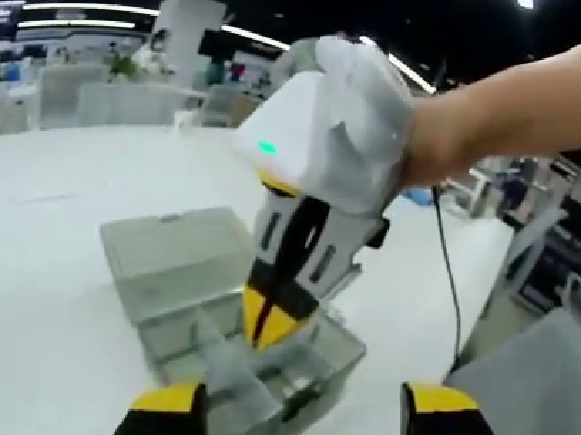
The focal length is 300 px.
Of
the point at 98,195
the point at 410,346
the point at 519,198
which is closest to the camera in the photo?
the point at 410,346

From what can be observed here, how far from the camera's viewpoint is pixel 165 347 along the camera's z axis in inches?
8.89

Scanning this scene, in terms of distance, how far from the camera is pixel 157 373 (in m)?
0.190

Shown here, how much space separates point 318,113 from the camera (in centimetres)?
11.9

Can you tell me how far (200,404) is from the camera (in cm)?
8.4

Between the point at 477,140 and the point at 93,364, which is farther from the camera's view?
the point at 93,364

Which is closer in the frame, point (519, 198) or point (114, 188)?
point (114, 188)

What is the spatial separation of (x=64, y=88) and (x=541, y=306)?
3.995 metres

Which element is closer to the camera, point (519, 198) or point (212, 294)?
point (212, 294)

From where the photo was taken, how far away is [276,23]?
4205 mm

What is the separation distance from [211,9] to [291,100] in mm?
5165

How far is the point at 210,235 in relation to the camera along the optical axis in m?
0.335

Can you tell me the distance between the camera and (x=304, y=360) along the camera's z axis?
27.5 centimetres

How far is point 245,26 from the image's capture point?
164.94 inches

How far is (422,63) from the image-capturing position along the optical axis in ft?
14.288

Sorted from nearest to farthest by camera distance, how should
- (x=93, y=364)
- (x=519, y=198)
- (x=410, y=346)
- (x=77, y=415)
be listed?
(x=77, y=415) < (x=93, y=364) < (x=410, y=346) < (x=519, y=198)

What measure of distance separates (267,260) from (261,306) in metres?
0.033

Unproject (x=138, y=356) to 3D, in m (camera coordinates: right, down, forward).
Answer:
(-0.137, 0.119, 0.224)

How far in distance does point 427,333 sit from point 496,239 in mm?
886

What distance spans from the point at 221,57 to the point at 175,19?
4.419 feet

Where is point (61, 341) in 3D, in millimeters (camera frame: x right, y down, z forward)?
(-213, 105, 202)

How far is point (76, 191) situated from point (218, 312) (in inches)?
16.23

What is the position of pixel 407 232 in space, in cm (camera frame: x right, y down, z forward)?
(29.1, 3.2, 71.1)
